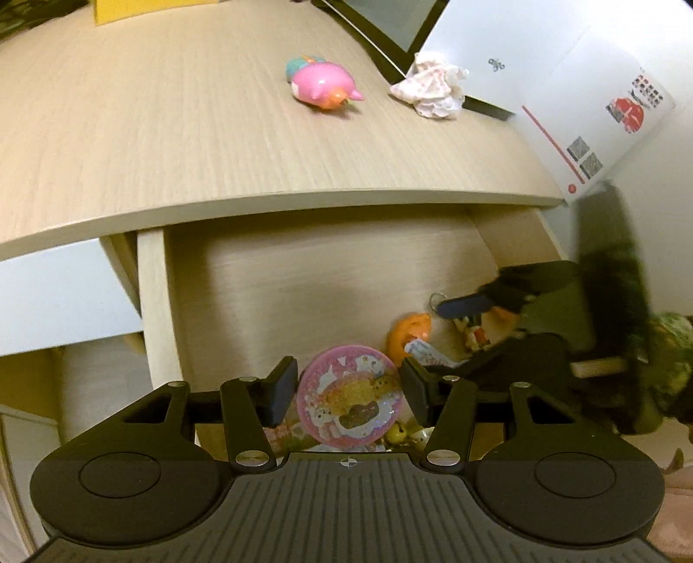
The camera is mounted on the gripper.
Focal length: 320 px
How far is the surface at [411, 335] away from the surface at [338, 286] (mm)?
About 81 mm
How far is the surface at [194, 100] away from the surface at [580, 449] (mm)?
About 276 mm
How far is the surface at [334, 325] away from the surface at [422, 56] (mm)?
About 262 mm
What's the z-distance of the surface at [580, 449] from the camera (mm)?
About 50 mm
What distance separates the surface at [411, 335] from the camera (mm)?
About 274 mm
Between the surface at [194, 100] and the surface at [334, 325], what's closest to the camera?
The surface at [194, 100]
